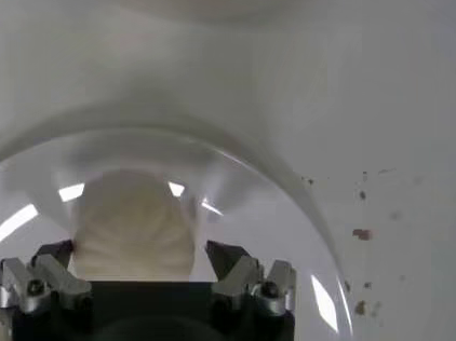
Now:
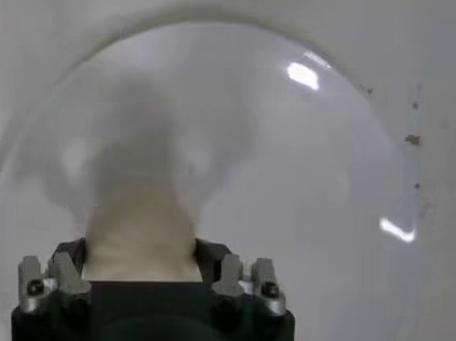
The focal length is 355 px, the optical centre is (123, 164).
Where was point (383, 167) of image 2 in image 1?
[320, 274]
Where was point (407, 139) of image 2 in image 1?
[355, 233]
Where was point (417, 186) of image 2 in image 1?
[367, 284]
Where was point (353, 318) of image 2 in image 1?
out of view
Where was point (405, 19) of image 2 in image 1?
[348, 103]
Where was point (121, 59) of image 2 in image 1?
[16, 173]
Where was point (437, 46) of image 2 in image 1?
[384, 131]
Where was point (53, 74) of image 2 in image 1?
out of view
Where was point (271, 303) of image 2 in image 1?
on the gripper
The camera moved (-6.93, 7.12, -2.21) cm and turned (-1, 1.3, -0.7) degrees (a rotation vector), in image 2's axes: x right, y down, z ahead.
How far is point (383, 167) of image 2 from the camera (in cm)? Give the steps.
Same point in image 1: (320, 274)
Lens distortion: small
Corrected for the turn = (320, 274) rotated by (1, -1.3, 0.7) degrees = (307, 268)
Parallax in y = 268 - 167 = 101 px
Pixels from centre = 268 - 164 = 104 px
Depth = (focal length * move down - pixels from centre * move ahead) / parallax = (355 * 7.12 - 104 * (-2.21)) / 101 = (2527.6 - (-229.84)) / 101 = 2757.44 / 101 = 27.3 cm
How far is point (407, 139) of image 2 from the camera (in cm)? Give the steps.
Same point in image 1: (355, 233)
Lens distortion: small
Corrected for the turn = (355, 233) rotated by (1, -1.3, 0.7) degrees = (342, 228)
Parallax in y = 228 - 139 = 89 px
Pixels from centre = 228 - 164 = 64 px
Depth = (focal length * move down - pixels from centre * move ahead) / parallax = (355 * 7.12 - 64 * (-2.21)) / 89 = (2527.6 - (-141.44)) / 89 = 2669.04 / 89 = 30.0 cm
